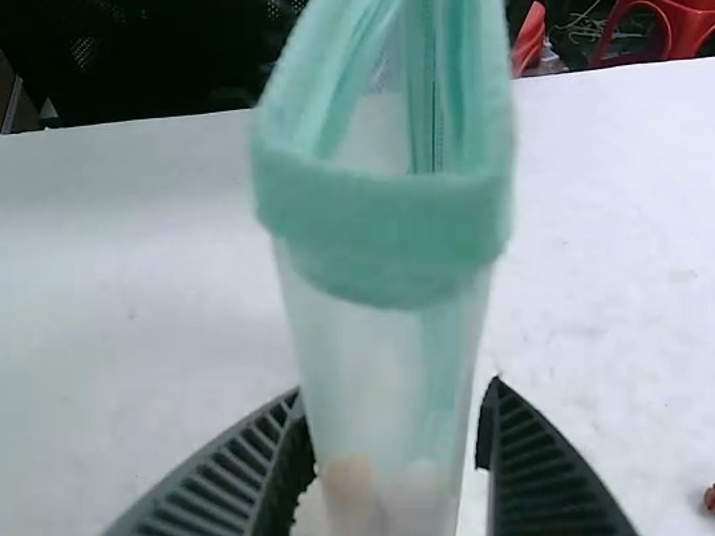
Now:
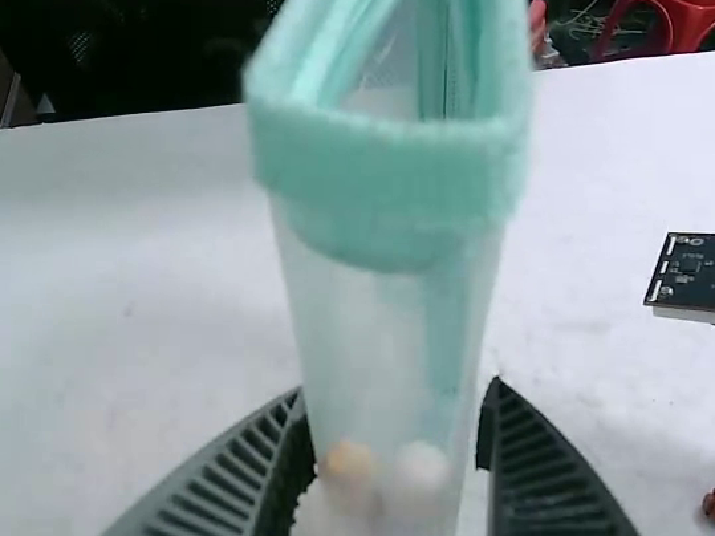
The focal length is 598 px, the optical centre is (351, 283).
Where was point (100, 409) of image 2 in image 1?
[104, 410]
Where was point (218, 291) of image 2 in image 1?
[220, 294]
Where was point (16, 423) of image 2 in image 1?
[21, 425]
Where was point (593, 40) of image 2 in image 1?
[592, 43]
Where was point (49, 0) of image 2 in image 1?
[53, 5]
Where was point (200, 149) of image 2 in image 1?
[203, 153]
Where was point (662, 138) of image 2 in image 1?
[659, 144]
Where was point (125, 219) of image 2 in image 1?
[128, 223]
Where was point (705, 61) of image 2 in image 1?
[702, 67]
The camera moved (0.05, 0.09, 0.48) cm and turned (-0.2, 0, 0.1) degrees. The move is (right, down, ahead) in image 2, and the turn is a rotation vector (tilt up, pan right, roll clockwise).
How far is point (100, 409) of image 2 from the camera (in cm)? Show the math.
Match in image 1: (104, 410)
Lens distortion: small
Without the rotation = (104, 410) rotated by (0.2, 0, -0.1) degrees = (104, 408)
Disparity in x = 104 - 100 = 4 px, too small to triangulate
Depth by eye ≈ 30.0 cm
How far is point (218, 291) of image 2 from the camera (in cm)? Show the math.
Match in image 1: (220, 294)
Lens distortion: small
Without the rotation = (220, 294) rotated by (0.2, 0, -0.1) degrees = (220, 292)
Disparity in x = 220 - 218 = 2 px, too small to triangulate
Depth by eye ≈ 35.6 cm
